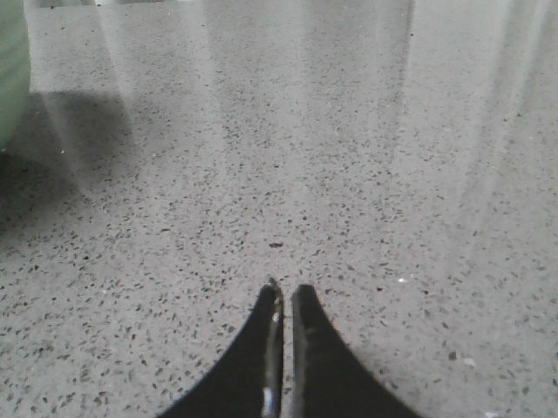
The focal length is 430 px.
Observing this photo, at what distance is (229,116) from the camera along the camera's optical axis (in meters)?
0.298

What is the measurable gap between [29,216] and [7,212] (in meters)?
0.014

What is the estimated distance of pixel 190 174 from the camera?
0.241m

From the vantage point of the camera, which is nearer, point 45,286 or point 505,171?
point 45,286

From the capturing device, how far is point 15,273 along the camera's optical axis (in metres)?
0.183

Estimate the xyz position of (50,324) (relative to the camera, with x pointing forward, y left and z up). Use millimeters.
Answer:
(161, 87, -47)

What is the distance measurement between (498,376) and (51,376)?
14.6cm

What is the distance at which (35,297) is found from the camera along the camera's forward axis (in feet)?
0.566

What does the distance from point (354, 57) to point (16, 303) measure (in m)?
0.321

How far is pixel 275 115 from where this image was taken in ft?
0.972

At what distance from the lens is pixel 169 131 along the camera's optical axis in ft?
0.931

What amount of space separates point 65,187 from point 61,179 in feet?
0.033

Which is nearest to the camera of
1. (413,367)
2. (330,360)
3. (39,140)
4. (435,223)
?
(330,360)

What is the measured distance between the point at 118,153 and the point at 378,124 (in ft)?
0.544

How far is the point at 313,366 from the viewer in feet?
0.248

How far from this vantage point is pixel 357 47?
406 mm

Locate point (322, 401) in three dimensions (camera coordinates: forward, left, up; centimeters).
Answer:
(6.5, -0.6, -3.0)

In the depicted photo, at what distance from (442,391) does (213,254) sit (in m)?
0.103

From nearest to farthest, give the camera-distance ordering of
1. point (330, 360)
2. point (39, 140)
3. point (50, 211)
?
point (330, 360) < point (50, 211) < point (39, 140)

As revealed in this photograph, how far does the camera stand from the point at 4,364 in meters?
0.148

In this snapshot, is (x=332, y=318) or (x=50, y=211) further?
(x=50, y=211)

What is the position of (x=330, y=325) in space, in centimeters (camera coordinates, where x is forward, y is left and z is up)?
(9.0, -1.0, -2.6)

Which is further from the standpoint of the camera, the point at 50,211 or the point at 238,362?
the point at 50,211
